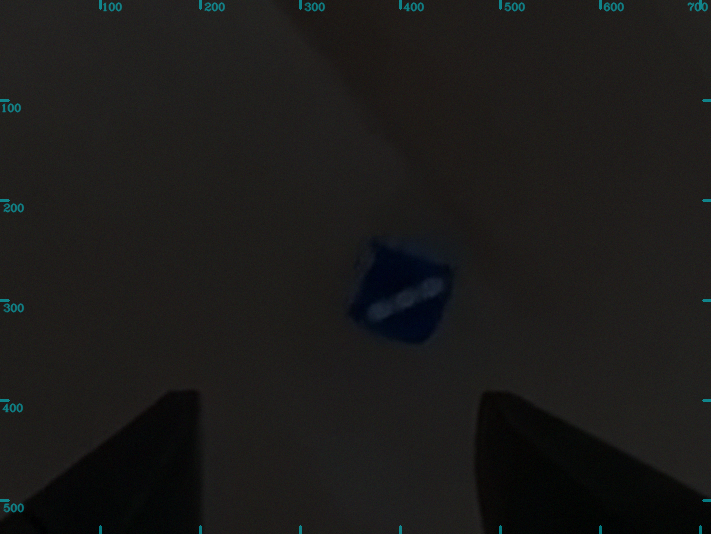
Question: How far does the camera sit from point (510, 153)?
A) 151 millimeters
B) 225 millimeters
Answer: A

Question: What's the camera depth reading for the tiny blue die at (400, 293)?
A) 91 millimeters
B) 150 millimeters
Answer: B

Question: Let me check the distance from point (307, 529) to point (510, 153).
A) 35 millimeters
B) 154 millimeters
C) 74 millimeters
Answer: C

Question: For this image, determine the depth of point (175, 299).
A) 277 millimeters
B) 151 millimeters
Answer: B

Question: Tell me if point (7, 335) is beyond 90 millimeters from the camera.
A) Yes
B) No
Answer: A

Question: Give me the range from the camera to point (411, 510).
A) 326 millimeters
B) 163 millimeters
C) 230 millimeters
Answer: B

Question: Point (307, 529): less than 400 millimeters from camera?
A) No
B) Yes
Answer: B

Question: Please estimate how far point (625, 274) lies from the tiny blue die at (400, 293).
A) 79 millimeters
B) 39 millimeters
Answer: B

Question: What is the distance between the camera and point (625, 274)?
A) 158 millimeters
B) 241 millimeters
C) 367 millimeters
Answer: A

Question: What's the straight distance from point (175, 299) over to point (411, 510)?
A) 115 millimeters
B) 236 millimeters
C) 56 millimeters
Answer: C

